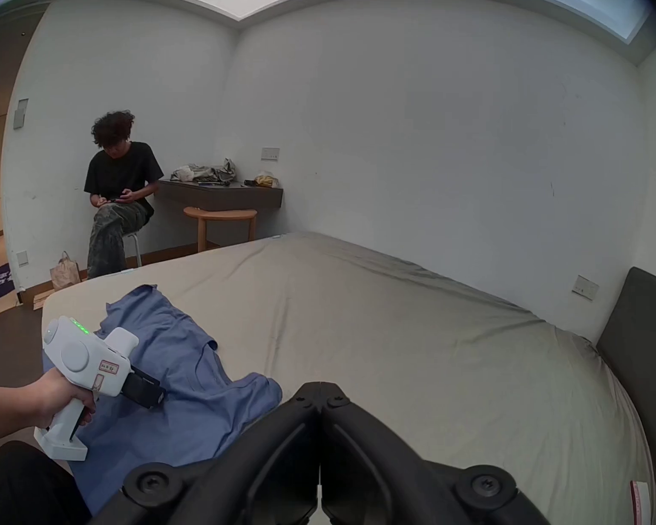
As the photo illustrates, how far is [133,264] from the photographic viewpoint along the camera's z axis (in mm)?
1477

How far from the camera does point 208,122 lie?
181.6cm

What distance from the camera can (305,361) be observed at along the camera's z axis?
1.598 feet

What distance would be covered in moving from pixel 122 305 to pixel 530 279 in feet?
5.497

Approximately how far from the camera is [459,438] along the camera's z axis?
1.079 ft

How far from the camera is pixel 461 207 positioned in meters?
1.118

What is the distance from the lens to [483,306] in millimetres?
940

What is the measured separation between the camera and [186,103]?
61.45 inches

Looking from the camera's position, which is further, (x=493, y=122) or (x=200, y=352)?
(x=493, y=122)

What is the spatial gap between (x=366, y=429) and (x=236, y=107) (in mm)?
2376

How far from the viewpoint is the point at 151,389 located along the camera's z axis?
10.94 inches

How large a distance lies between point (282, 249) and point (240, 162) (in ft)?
3.887

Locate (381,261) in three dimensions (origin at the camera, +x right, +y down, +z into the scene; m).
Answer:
(0.279, -0.005, 1.246)

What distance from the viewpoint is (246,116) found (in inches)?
68.31

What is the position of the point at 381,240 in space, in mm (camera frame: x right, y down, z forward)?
(313, -130, 1387)

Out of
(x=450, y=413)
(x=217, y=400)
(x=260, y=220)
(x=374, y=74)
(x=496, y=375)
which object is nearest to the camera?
(x=217, y=400)

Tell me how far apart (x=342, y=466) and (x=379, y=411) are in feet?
1.279

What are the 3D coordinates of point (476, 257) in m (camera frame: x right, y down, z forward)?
(0.780, -0.039, 1.120)

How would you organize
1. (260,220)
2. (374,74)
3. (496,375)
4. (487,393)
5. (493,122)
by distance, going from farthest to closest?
(260,220) → (374,74) → (493,122) → (496,375) → (487,393)

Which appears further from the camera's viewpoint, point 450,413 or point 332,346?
point 332,346

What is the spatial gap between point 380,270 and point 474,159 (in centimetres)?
76.8

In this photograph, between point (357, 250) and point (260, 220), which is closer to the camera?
point (357, 250)

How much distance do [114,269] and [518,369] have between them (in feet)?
5.885
